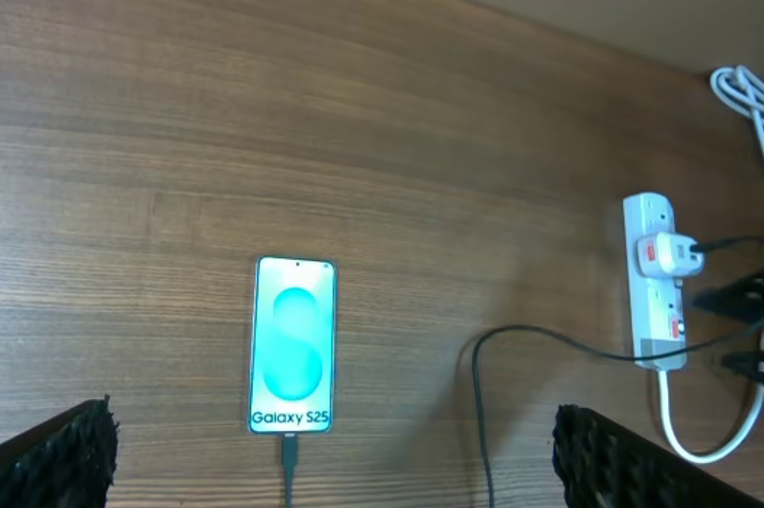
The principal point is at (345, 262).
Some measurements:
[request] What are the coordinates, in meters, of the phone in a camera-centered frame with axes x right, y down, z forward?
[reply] -0.043, 0.086, 0.395
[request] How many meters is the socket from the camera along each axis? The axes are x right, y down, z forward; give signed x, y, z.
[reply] 0.354, 0.065, 0.526
